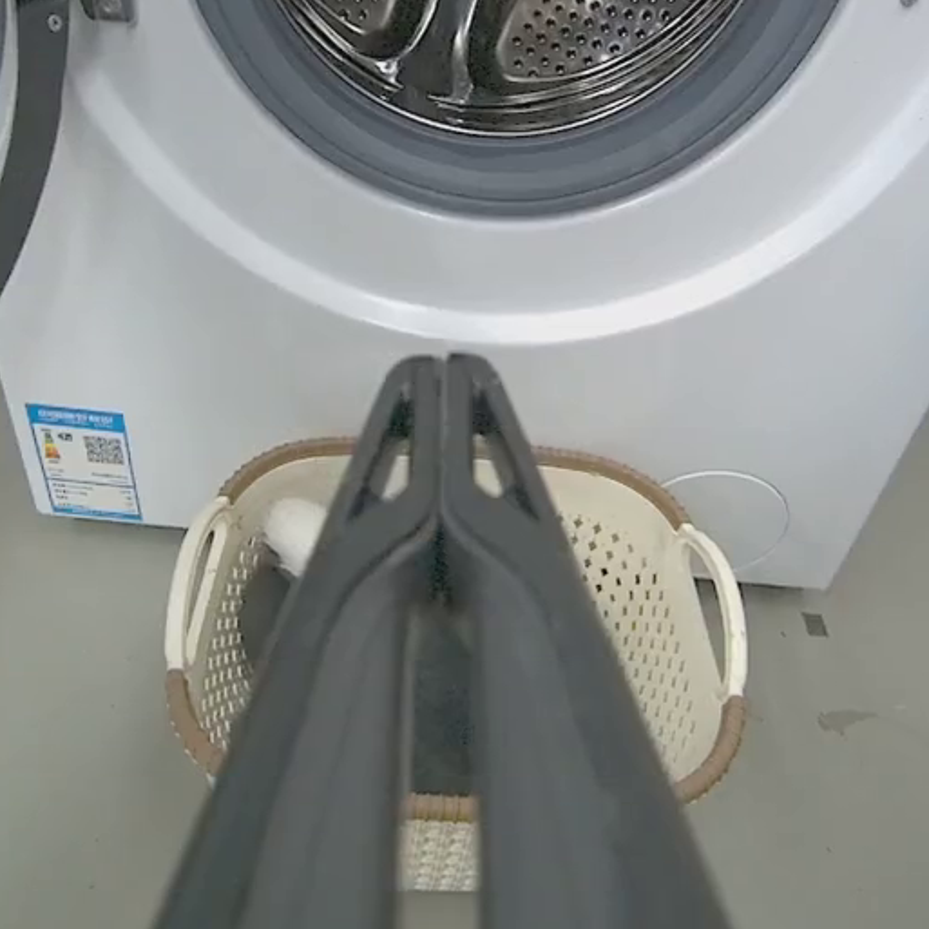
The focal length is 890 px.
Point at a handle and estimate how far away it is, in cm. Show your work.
Position in the image: (701, 545)
Opposite edges: (697, 529), (746, 681)
Size in the image = sqrt((746 - 697)**2 + (681 - 529)**2) = 160 px
Real size ~ 9.3 cm
Depth = focal length * real size / size in the image = 890 * 9.3 / 160 = 51.7 cm
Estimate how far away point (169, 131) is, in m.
0.494
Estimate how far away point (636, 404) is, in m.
0.568
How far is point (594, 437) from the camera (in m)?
0.586
